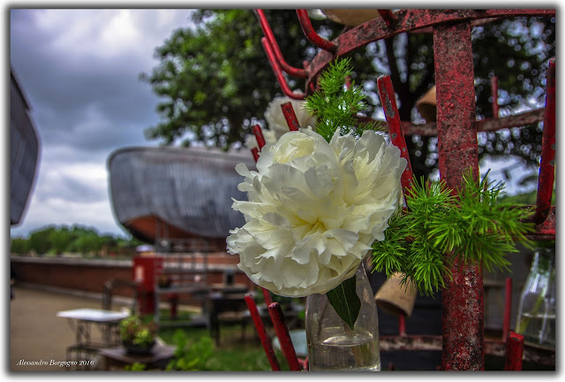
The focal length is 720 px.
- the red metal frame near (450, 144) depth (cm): 70.5
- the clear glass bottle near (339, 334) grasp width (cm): 7.0
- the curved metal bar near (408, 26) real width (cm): 2.3
